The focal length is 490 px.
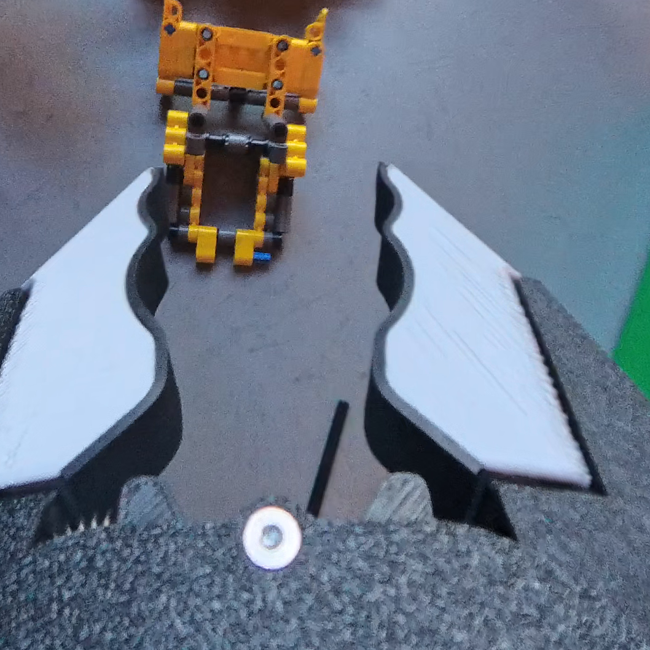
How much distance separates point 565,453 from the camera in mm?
73

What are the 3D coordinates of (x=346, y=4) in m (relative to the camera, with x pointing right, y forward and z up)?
(0.011, 0.242, 0.177)

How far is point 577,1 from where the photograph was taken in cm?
28.5

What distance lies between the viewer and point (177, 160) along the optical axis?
7.31 inches

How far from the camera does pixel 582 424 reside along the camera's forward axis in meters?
0.076

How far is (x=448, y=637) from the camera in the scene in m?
0.053

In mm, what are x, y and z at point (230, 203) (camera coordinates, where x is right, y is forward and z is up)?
(-45, 215, 58)

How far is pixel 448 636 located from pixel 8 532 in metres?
0.047

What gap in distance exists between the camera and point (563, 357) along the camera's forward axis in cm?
8.5

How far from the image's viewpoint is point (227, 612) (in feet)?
0.172

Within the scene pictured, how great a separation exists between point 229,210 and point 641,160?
23.1cm

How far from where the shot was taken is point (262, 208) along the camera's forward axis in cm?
20.8

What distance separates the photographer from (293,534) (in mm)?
60

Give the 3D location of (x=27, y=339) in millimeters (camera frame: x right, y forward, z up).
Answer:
(-48, 77, -1)
